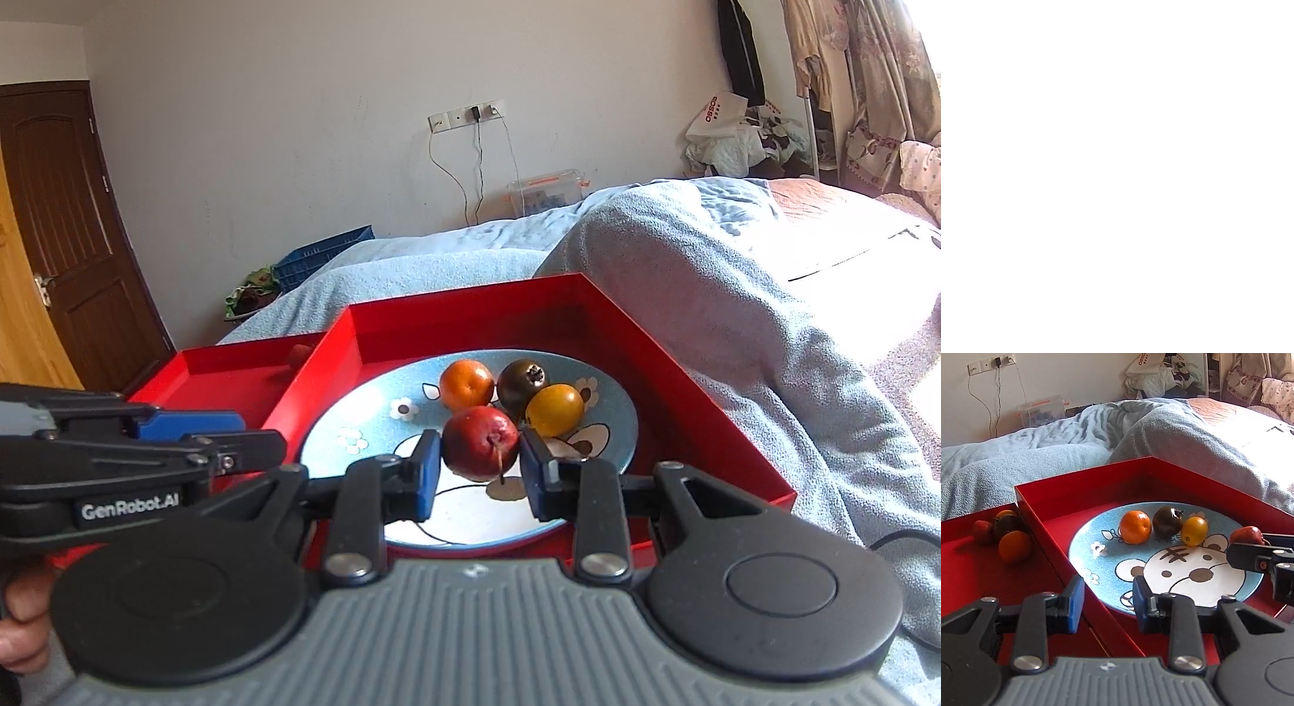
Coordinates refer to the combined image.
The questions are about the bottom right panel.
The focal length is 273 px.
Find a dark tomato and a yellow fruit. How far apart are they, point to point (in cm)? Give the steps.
Dark tomato: pixel (1167, 521), depth ≈ 32.3 cm
Yellow fruit: pixel (1194, 531), depth ≈ 30.8 cm
Offset across the image ≈ 3.2 cm
Depth offset = 32.3 - 30.8 = 1.5 cm
Distance = √(offset across the image² + depth offset²) = √(3.2² + 1.5²) = 3.5 cm
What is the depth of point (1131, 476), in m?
0.451
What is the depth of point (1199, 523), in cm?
31.1
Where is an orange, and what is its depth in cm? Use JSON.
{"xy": [1014, 546], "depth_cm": 29.7}
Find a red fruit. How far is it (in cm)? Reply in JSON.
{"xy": [983, 531], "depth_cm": 33.3}
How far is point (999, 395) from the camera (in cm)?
170.5
